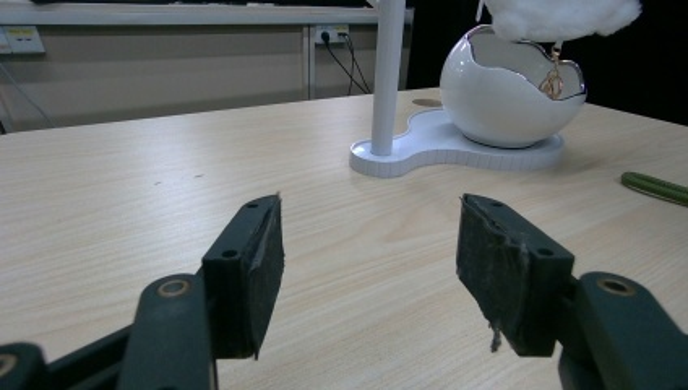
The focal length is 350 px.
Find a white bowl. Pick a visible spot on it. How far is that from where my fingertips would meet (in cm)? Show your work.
Where the fingertips would meet: pixel (373, 218), depth: about 11.4 cm
White bowl: pixel (505, 114), depth: about 31.0 cm
Forward = object depth - fingertip depth = 31.0 - 11.4 = 19.6 cm
Right of the fingertips: about 13.3 cm
Down from the fingertips: about -7.9 cm
Distance = sqrt(forward^2 + right^2 + down^2) = sqrt(19.6^2 + 13.3^2 + (-7.9)^2) = 25.0 cm
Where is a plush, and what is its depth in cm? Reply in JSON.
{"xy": [541, 20], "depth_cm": 29.3}
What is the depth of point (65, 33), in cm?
113.1
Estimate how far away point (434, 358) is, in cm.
15.3
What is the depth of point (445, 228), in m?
0.24
